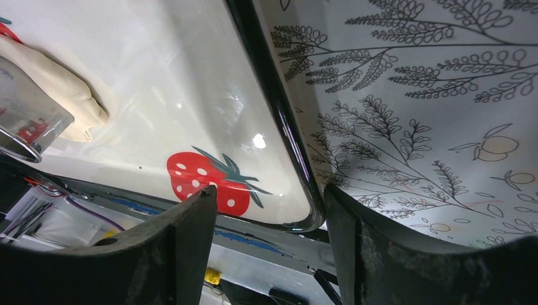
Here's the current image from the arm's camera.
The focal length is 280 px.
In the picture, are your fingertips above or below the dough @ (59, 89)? In the picture, the fingertips are below the dough @ (59, 89).
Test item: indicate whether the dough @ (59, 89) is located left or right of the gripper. Pretty sure it's left.
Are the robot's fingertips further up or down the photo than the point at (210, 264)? The robot's fingertips are further up in the photo.
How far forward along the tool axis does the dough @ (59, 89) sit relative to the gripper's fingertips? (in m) Still 0.031 m.
